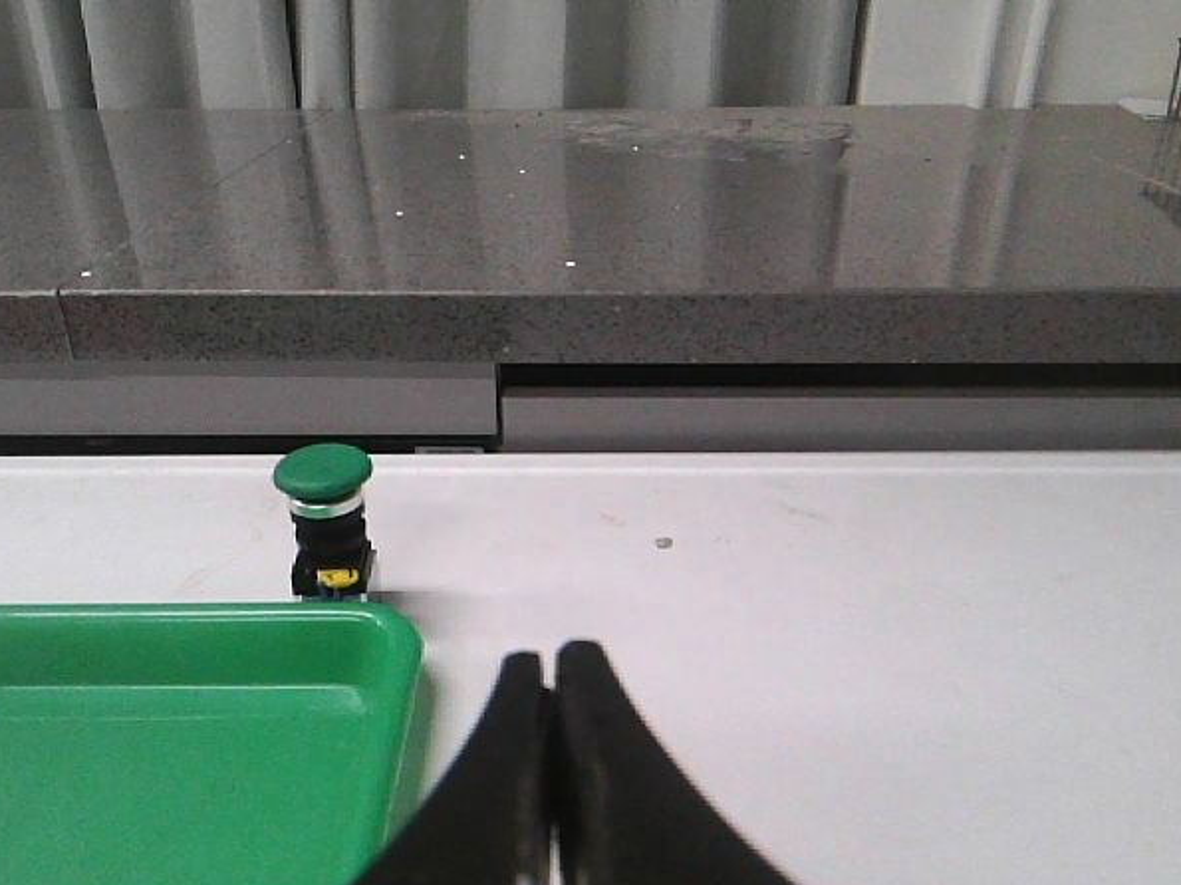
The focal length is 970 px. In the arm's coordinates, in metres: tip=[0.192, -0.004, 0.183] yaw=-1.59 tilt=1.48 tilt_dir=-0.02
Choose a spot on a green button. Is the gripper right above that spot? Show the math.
Green button: at (322, 471)
Spot straight below the gripper: below the picture
Gap right in the picture ~ -0.093 m
Gap up in the picture ~ 0.250 m
Picture right, in the arm's axes = (cos(yaw), sin(yaw)) = (cos(-1.59), sin(-1.59)) = (-0.019, -1.000)
Picture up, in the arm's axes = (-sin(yaw), cos(yaw)) = (1.000, -0.019)
Move = gap right * picture right + gap up * picture up = -0.093 * (-0.019, -1.000) + 0.250 * (1.000, -0.019) = (0.252, 0.088) m
New position = tip + move = (0.192, -0.004) + (0.252, 0.088) = (0.444, 0.084) m
Length of the move = sqrt(0.252**2 + 0.088**2) = 0.267 m
Lined up (within 0.02 m)? 0.267 >= 0.02, so no
